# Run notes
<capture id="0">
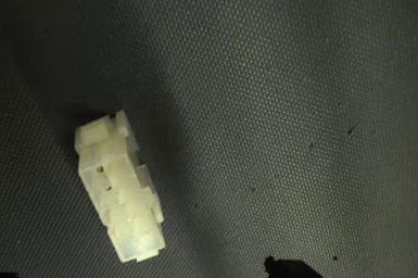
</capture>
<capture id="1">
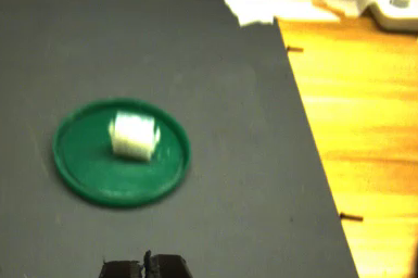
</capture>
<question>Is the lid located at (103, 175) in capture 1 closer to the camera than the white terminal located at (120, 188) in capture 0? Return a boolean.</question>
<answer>False</answer>
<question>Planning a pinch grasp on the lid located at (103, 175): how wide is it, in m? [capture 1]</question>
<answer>Approximately 0.085 metres</answer>
